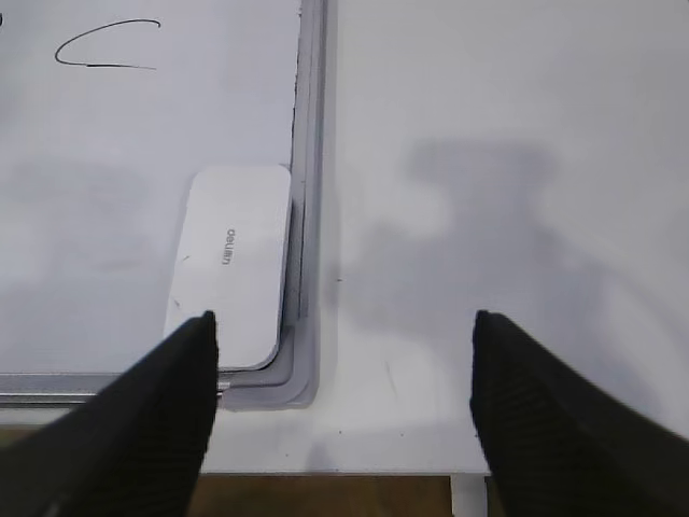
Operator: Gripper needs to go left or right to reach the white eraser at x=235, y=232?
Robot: left
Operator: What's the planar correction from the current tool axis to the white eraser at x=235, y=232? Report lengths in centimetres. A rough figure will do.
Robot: left 6 / down 5
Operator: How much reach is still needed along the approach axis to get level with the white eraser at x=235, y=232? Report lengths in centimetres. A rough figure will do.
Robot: 19
